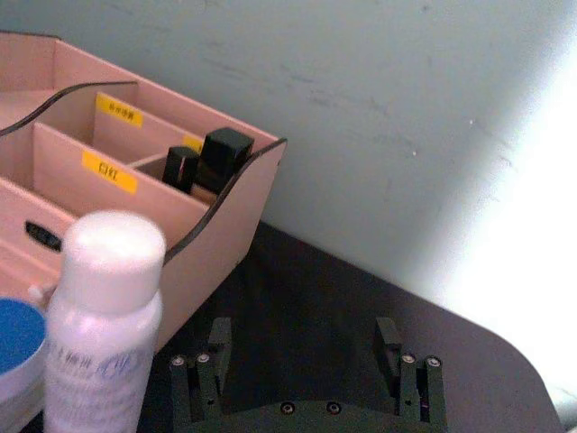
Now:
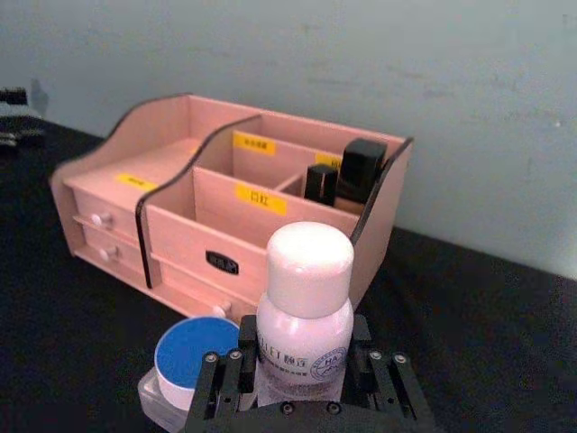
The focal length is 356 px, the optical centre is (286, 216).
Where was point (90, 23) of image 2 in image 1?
out of view
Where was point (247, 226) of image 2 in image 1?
[92, 200]
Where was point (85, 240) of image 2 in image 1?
out of view
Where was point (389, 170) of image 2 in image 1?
[250, 166]
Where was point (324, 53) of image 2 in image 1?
[220, 34]
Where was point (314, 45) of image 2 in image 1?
[211, 23]
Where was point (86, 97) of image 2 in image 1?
out of view
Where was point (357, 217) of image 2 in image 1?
[206, 210]
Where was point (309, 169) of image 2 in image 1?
[171, 149]
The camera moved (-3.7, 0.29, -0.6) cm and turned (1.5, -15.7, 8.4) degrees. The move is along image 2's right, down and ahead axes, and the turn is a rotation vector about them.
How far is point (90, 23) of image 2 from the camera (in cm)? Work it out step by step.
Match in image 1: out of view, so can't triangulate
Depth ≈ 58.7 cm
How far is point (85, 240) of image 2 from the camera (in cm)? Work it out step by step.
Match in image 1: out of view, so can't triangulate
Depth ≈ 36.5 cm
